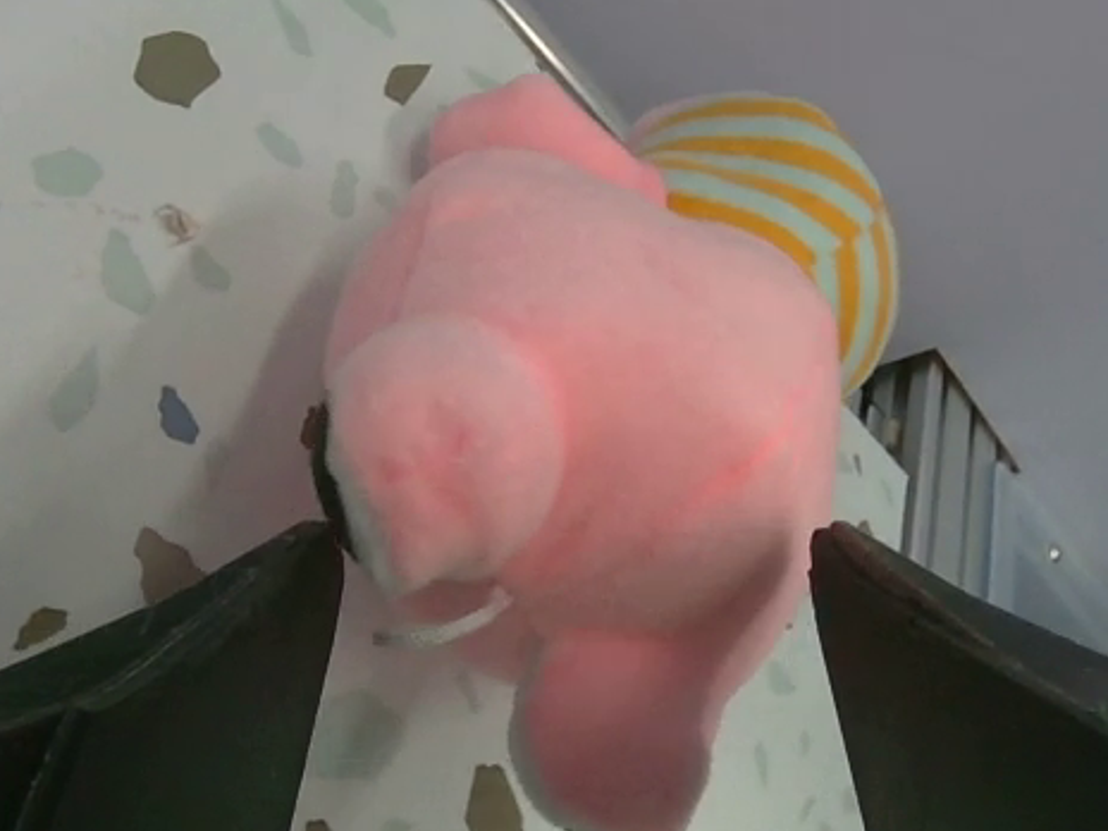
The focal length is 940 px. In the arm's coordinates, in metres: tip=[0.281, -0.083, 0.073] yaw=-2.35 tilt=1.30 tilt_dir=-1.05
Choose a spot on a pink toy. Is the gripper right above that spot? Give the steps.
Pink toy: pixel (581, 416)
Going straight down, the gripper lands at: (573, 545)
Offset right in the picture: about -0.011 m
Offset up in the picture: about 0.015 m
Picture right, in the arm's axes = (cos(yaw), sin(yaw)) = (cos(-2.35), sin(-2.35)) = (-0.703, -0.711)
Picture up, in the arm's axes = (-sin(yaw), cos(yaw)) = (0.711, -0.703)
Move = offset right * picture right + offset up * picture up = -0.011 * (-0.703, -0.711) + 0.015 * (0.711, -0.703) = (0.018, -0.003) m
Goal = tip + move = (0.281, -0.083) + (0.018, -0.003) = (0.299, -0.086) m
Distance to move = sqrt(0.018^2 + (-0.003)^2) = 0.018 m
Lined up (within 0.02 m)? 0.018 < 0.02, so yes
